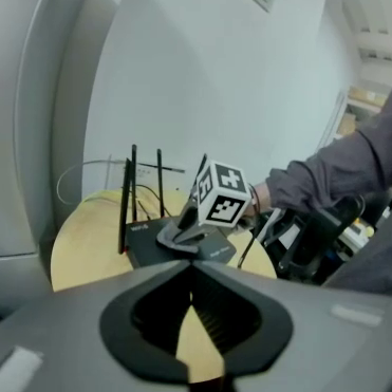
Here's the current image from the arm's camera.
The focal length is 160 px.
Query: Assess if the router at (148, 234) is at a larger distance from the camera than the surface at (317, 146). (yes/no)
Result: no
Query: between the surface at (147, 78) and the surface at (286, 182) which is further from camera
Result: the surface at (147, 78)
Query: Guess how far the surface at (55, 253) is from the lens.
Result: 24.1 cm
